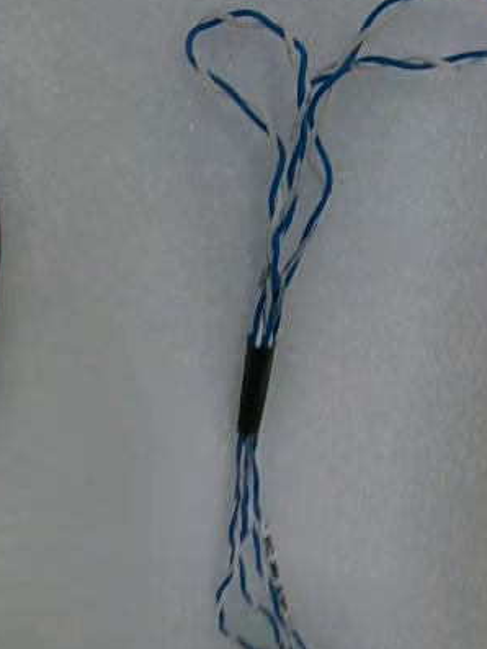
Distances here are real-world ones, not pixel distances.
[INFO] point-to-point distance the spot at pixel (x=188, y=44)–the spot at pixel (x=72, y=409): 0.074 metres
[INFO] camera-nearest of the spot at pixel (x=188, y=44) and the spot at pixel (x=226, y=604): the spot at pixel (x=188, y=44)
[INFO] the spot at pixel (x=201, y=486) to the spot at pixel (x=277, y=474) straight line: 0.017 metres
